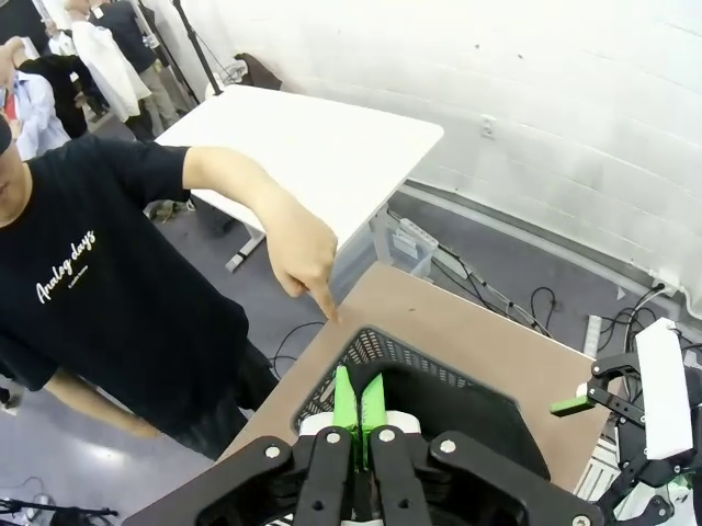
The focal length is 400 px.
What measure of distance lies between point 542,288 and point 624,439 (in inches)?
65.13

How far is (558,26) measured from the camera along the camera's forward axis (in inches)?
41.01

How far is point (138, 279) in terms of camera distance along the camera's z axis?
64.2 cm

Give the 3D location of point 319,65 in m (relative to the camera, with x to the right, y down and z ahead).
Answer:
(-0.161, -1.081, 1.961)

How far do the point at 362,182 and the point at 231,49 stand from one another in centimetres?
191.2

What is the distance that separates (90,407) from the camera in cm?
67.8

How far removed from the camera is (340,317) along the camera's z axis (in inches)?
32.88

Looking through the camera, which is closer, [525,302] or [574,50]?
[574,50]

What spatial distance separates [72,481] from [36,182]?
2.019 meters

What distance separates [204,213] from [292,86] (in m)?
0.942

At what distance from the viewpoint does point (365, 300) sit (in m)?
0.846

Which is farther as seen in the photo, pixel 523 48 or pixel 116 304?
pixel 523 48

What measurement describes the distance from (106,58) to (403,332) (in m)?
2.409

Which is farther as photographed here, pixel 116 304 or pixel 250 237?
pixel 250 237

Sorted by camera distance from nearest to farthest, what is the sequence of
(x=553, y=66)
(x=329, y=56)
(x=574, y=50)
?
(x=574, y=50), (x=553, y=66), (x=329, y=56)

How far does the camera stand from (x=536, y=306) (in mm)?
1680

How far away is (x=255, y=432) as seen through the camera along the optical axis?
72.1cm

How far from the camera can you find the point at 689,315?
4.466 ft

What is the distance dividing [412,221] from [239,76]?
4.276ft

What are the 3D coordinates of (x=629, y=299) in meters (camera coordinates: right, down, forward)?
(1.338, 0.168, 1.563)

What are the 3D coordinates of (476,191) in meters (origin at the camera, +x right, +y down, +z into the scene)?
(0.657, -0.380, 1.956)

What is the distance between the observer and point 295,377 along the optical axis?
77.6 cm

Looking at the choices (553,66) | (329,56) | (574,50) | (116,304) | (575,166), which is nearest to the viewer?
(116,304)
